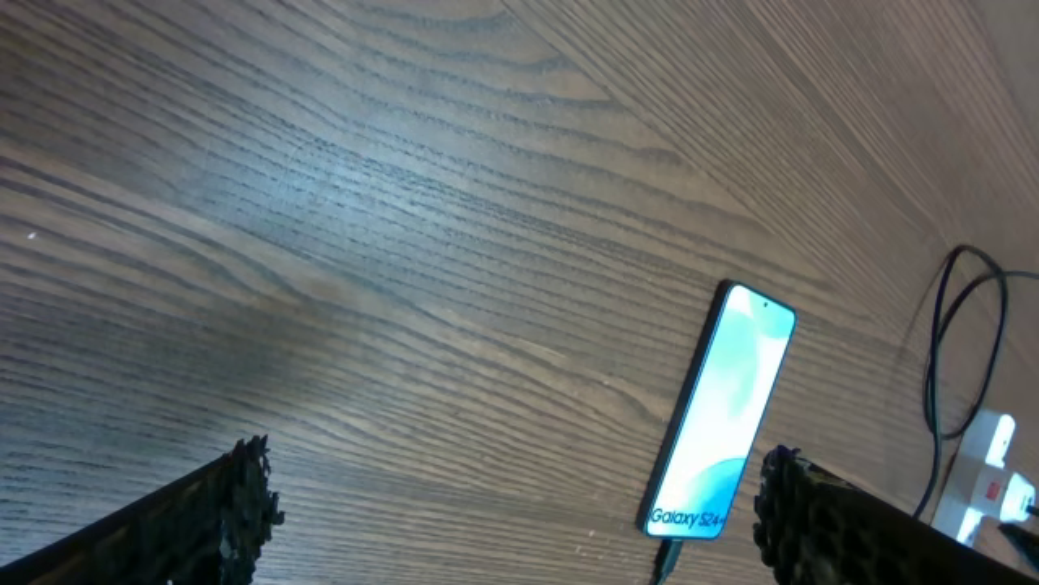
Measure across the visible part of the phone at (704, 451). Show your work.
True size ~ 15.6 cm
Endpoints: (674, 539), (761, 294)
Size in the image = sqrt((761 - 674)**2 + (539 - 294)**2) = 260 px
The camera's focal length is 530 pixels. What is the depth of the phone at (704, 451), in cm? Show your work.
Distance from the camera = focal length * true size / size in the image = 530 * 15.6 / 260 = 31.8 cm
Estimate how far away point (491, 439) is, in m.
0.244
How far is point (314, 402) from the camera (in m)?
0.199
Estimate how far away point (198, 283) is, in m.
0.173
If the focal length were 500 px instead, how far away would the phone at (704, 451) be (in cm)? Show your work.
Distance from the camera = focal length * true size / size in the image = 500 * 15.6 / 260 = 30.0 cm
